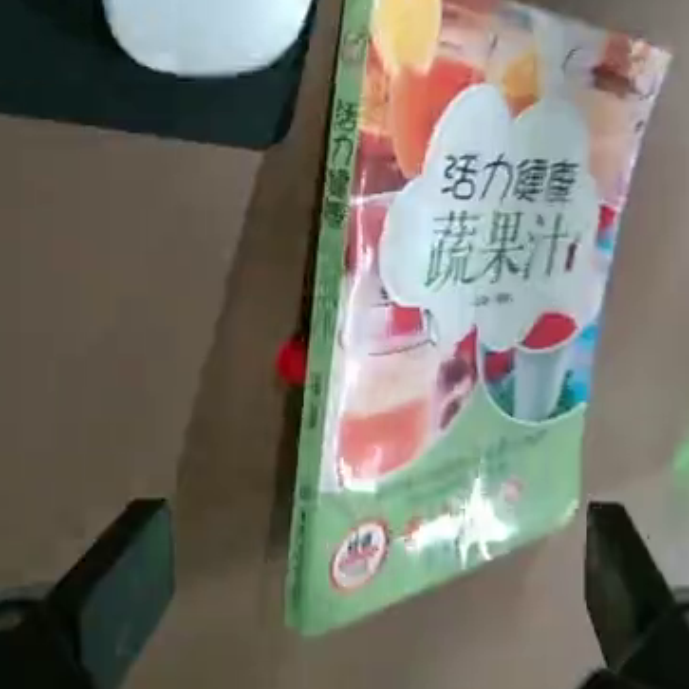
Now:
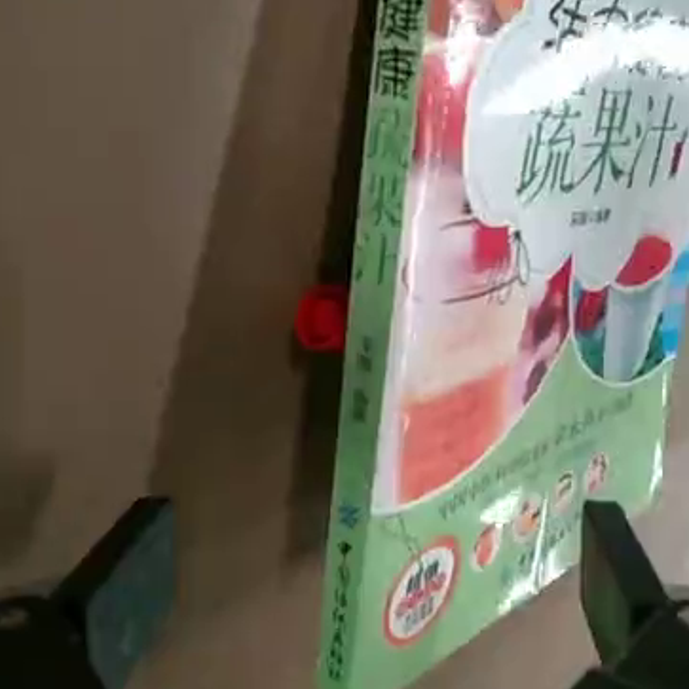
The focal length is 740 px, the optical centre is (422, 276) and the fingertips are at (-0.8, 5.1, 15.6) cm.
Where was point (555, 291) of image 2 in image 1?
[463, 350]
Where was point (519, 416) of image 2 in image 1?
[437, 438]
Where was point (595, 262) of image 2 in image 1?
[498, 331]
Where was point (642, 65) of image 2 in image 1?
[529, 195]
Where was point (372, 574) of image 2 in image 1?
[320, 534]
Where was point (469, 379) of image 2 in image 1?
[393, 407]
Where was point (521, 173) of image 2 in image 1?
[427, 272]
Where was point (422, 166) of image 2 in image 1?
[352, 269]
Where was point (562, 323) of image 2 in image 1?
[472, 374]
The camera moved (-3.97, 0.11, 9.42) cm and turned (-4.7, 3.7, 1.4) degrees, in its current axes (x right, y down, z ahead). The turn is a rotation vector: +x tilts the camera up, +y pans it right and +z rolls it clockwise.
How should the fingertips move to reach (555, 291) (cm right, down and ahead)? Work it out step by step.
Same point in image 1: (463, 350)
Lens distortion: small
Without the rotation = (463, 350) rotated by (4.7, -3.7, -1.4) degrees = (416, 289)
Disparity in x = 416 − 555 = -139 px
Pixels from centre = 416 − 422 = -6 px
Depth = (focal length × move right − pixels from centre × move ahead) ÷ disparity = (740 × (-3.97) − (-6) × 9.42) ÷ (-139) = (-2937.8 − (-56.52)) ÷ (-139) = -2881.28 ÷ (-139) = 20.7 cm
Right of the camera = (x − centre x) × depth ÷ focal length = (555 − 422) × 20.7 ÷ 740 = 3.7 cm
Down from the camera = (y − centre y) × depth ÷ focal length = (291 − 276) × 20.7 ÷ 740 = 0.4 cm
From the fingertips = (right, down, depth) − fingertips = (3.7, 0.4, 20.7) − (-0.8, 5.1, 15.6) = (4.5, -4.7, 5.1) cm
Between the fingers? no
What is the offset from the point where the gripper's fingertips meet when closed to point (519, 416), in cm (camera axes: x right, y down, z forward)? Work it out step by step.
Same point in image 1: (437, 438)
Lens distortion: small
Without the rotation = (437, 438) rotated by (4.7, -3.7, -1.4) degrees = (392, 376)
Disparity in x = 392 − 519 = -127 px
Pixels from centre = 392 − 422 = -30 px
Depth = (focal length × move right − pixels from centre × move ahead) ÷ disparity = (740 × (-3.97) − (-30) × 9.42) ÷ (-127) = (-2937.8 − (-282.6)) ÷ (-127) = -2655.2 ÷ (-127) = 20.9 cm
Right of the camera = (x − centre x) × depth ÷ focal length = (519 − 422) × 20.9 ÷ 740 = 2.7 cm
Down from the camera = (y − centre y) × depth ÷ focal length = (416 − 276) × 20.9 ÷ 740 = 4.0 cm
From the fingertips = (right, down, depth) − fingertips = (2.7, 4.0, 20.9) − (-0.8, 5.1, 15.6) = (3.5, -1.1, 5.3) cm
Between the fingers? no
